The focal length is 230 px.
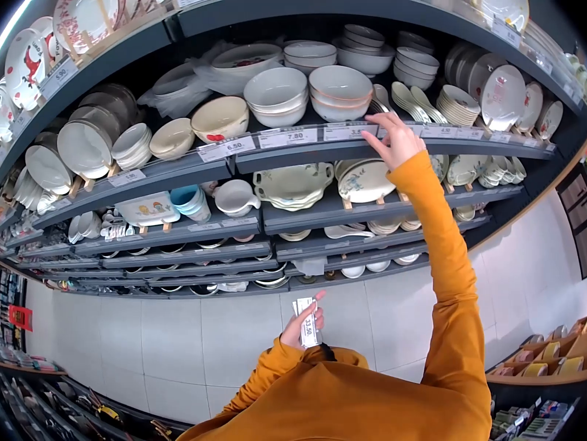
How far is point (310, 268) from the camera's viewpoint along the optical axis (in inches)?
43.07

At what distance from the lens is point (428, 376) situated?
0.245 m

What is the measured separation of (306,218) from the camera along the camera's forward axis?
65.2cm

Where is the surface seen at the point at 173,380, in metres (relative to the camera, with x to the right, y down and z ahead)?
(-0.900, 1.213, 1.200)

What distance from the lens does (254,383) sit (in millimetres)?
372

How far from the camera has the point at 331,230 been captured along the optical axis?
914mm

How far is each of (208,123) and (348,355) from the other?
681 millimetres

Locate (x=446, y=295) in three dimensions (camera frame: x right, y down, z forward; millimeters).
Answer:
(270, 129, 311)

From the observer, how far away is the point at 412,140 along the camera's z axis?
11.57 inches

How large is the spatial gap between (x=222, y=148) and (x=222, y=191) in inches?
11.71

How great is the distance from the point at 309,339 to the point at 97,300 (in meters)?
2.210

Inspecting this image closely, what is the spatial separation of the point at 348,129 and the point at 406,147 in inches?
4.52

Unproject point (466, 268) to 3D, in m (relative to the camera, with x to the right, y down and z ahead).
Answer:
(0.288, 0.077, 0.285)

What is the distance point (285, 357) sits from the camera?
0.380m

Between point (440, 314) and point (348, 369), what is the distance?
0.687 ft

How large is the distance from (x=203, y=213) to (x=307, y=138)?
380 mm

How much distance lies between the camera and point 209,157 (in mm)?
377

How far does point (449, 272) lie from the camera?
0.295 m
